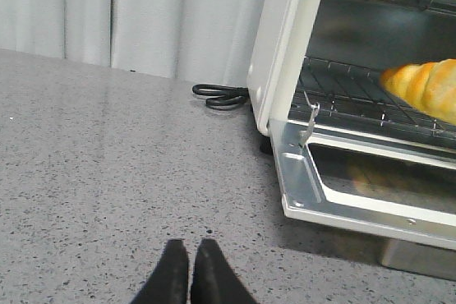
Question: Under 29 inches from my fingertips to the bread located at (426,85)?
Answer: Yes

